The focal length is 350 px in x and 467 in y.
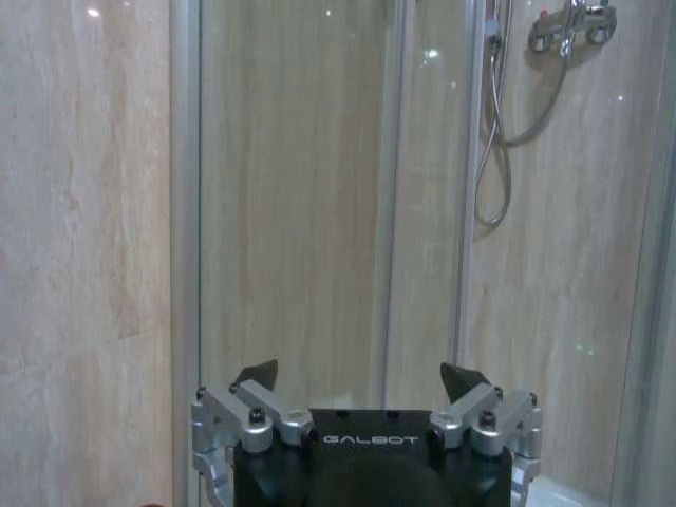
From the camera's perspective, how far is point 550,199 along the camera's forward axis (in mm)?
957

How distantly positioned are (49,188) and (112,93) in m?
0.12

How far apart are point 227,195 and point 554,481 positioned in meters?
1.05

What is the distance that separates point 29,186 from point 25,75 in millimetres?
91

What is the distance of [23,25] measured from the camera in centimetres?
38.3

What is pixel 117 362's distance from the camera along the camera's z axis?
1.602 feet

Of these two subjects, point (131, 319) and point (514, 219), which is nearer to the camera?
point (131, 319)

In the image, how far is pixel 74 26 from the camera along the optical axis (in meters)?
0.42

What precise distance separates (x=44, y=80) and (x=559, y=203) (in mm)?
1090

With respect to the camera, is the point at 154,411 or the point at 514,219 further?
the point at 514,219

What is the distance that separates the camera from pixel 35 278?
1.335 ft

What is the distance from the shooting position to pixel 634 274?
34.24 inches

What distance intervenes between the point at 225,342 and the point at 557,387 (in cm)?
90.9

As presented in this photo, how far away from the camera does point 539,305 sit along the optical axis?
980mm

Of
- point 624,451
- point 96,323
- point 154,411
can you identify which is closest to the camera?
point 96,323

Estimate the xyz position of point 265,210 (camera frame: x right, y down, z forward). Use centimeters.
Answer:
(-13.0, -6.1, 61.5)

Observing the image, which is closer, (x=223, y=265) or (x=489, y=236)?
(x=223, y=265)

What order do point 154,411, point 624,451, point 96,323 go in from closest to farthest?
1. point 96,323
2. point 154,411
3. point 624,451

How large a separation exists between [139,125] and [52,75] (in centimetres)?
10.1

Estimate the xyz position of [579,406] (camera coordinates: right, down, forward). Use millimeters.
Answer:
(657, 306, 939)

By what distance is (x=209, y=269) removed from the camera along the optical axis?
20.91 inches

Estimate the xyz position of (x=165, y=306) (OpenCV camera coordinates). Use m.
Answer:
(-0.271, 0.058, 0.541)

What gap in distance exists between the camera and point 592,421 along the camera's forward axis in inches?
36.47
